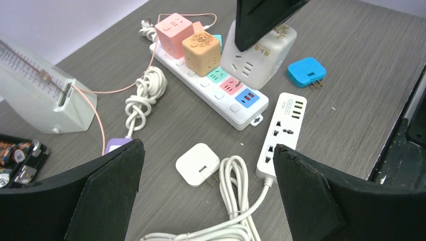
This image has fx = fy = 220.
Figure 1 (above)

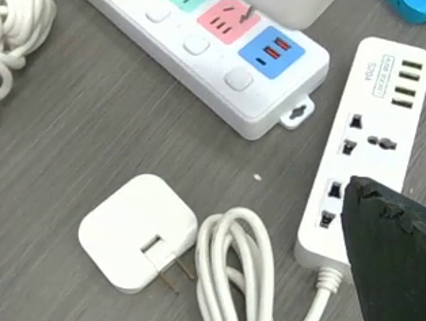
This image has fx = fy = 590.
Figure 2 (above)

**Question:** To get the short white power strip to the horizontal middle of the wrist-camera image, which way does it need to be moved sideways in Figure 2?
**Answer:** left

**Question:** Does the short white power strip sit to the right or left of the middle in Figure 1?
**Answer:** right

